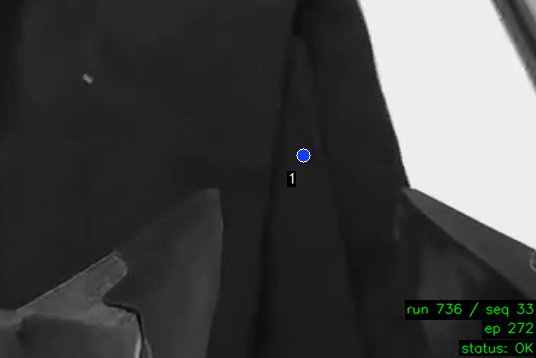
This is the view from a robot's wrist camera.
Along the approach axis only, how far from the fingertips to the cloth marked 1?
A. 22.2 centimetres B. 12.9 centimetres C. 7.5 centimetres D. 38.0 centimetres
B. 12.9 centimetres
